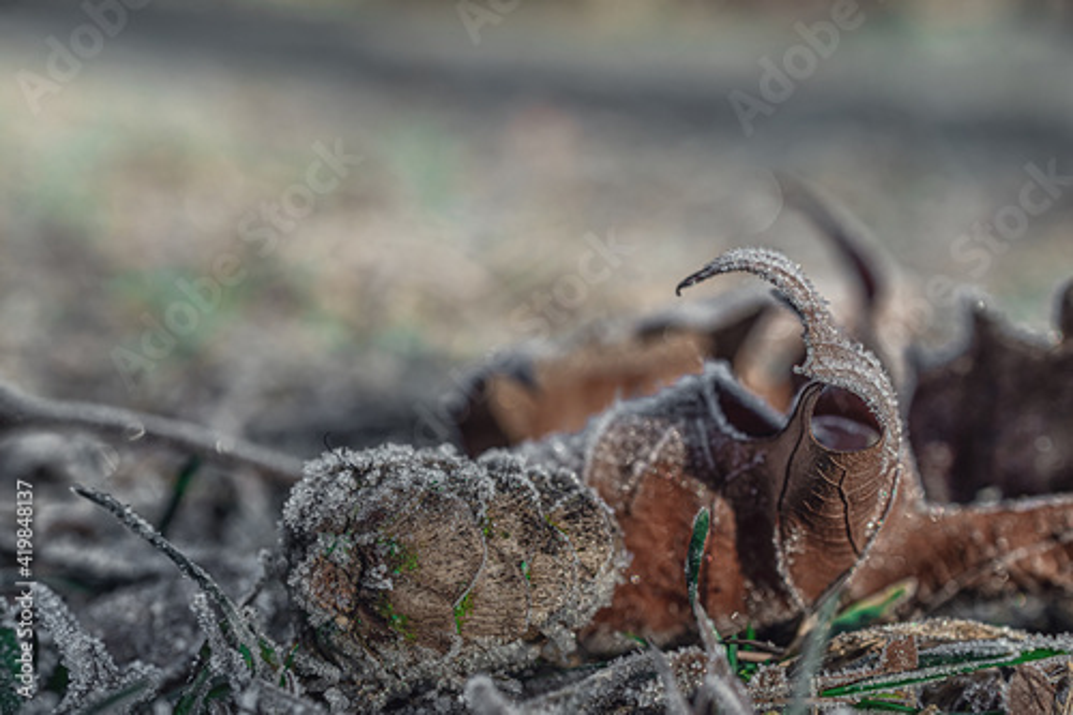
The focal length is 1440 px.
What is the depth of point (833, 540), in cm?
13.2
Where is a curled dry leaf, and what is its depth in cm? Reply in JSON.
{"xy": [745, 477], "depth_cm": 13.6}
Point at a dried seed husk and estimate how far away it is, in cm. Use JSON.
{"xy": [443, 563], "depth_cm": 12.4}
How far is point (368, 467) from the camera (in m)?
0.129
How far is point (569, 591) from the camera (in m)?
0.128
